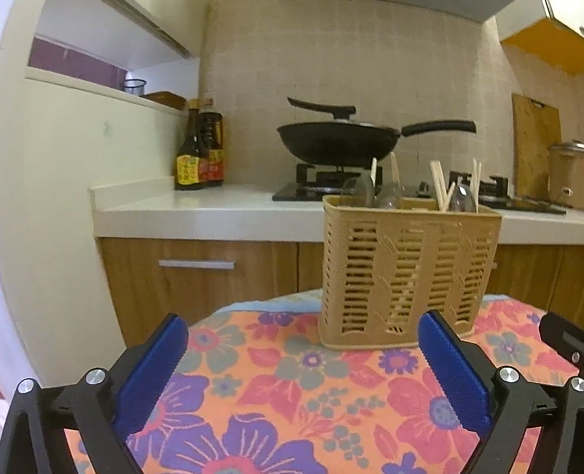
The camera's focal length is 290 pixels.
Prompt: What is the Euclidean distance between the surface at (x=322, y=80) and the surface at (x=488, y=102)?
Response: Roughly 68.4 cm.

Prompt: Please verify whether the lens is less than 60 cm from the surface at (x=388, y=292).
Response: Yes.

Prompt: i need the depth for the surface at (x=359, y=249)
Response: About 24.6 cm from the camera.

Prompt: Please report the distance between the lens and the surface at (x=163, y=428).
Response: 16.7 cm from the camera.

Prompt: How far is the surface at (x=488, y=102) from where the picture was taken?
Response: Depth: 86.8 cm.

